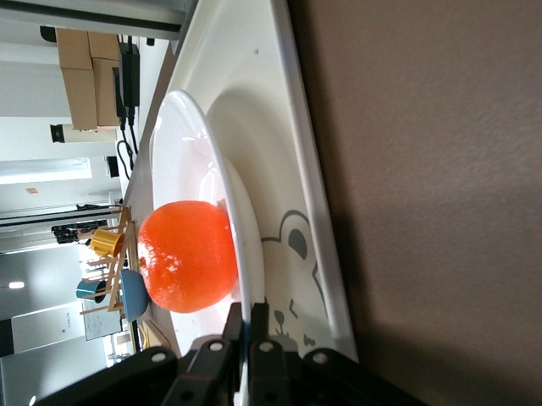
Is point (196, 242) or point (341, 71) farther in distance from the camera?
point (196, 242)

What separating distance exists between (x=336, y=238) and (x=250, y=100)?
0.102m

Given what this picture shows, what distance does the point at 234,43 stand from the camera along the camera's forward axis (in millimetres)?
205

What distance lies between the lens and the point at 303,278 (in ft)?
0.523

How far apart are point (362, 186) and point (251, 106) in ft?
0.321

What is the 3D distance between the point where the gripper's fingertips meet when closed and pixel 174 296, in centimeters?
6.0

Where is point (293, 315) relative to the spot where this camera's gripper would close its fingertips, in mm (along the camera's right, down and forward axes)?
(21, -1, 9)

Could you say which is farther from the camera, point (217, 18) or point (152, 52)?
point (152, 52)

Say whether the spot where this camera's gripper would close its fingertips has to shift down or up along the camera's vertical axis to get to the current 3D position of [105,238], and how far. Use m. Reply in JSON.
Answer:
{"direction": "down", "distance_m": 0.038}

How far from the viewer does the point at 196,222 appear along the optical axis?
204mm

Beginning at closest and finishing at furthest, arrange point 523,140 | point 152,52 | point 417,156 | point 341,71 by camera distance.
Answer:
point 523,140
point 417,156
point 341,71
point 152,52

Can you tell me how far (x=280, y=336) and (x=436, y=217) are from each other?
4.89 inches

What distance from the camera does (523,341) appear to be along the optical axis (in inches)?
3.11

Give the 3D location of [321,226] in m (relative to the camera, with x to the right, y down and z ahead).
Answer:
(0.020, 0.009, 0.134)

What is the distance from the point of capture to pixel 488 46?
0.079 m

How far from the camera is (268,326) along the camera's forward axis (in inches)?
5.41

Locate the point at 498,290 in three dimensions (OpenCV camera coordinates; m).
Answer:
(0.057, 0.022, 0.083)

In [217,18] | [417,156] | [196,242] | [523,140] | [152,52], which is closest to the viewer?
[523,140]

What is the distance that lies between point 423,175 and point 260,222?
0.113 m

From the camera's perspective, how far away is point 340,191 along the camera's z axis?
0.133 meters

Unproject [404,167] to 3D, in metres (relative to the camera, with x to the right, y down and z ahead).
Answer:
(0.042, -0.012, 0.104)

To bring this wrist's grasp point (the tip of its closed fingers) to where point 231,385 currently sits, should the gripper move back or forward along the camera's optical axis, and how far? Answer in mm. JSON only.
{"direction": "back", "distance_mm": 43}

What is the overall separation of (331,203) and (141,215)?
705 millimetres

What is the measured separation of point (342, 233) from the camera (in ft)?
0.444

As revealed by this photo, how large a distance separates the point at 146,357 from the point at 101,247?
0.949 metres

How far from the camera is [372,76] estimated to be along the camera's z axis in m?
0.112

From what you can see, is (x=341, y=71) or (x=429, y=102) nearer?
(x=429, y=102)
